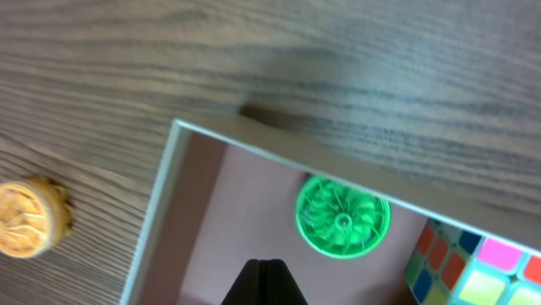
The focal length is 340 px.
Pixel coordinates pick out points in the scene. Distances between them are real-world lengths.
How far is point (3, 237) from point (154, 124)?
12.5cm

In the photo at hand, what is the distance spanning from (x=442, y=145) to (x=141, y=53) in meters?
0.19

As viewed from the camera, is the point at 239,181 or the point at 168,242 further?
the point at 239,181

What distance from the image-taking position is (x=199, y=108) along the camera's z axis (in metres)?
0.21

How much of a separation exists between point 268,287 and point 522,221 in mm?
189

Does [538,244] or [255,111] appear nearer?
[538,244]

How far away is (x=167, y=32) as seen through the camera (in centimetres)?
20.9

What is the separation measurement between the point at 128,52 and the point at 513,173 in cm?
24.3

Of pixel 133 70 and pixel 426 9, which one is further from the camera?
pixel 133 70

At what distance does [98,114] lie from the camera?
0.725 ft

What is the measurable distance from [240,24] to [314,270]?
16.0 cm

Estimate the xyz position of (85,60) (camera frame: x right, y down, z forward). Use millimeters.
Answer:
(-123, -61, 218)

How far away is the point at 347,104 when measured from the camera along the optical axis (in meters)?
0.20

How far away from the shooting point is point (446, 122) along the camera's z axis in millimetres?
194

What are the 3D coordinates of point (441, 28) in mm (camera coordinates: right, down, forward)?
(95, -69, 188)

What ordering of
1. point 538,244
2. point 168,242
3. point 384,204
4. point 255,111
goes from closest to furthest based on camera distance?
1. point 538,244
2. point 168,242
3. point 384,204
4. point 255,111

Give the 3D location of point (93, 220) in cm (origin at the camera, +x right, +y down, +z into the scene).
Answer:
(-12.5, 4.8, 23.1)

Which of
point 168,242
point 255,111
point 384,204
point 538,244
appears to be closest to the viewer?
point 538,244

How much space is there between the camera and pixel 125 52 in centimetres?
21.4

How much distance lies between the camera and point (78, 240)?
234 millimetres

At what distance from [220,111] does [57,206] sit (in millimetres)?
127

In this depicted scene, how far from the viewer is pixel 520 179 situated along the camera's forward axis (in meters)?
0.19

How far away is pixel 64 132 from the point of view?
0.741 feet
